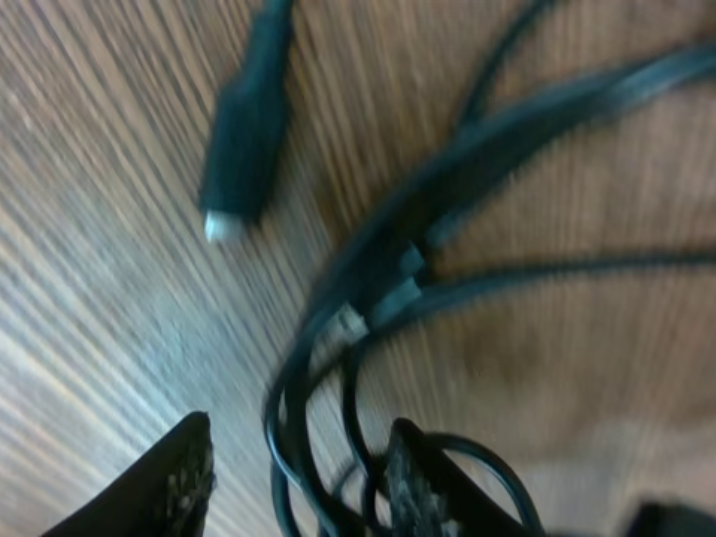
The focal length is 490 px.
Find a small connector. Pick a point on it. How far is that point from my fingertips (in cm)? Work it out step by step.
Where the fingertips would meet: pixel (300, 441), depth ≈ 9.5 cm
Small connector: pixel (249, 127), depth ≈ 8.1 cm
Ahead = object depth − fingertip depth = 8.1 − 9.5 = -1.4 cm
Right of the fingertips ≈ -0.8 cm
Down from the fingertips ≈ -5.8 cm
Total distance = √(ahead² + right² + down²) = √((-1.4)² + (-0.8)² + (-5.8)²) = 6.0 cm
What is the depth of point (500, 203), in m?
0.096
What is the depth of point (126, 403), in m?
0.132
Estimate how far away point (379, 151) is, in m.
0.088
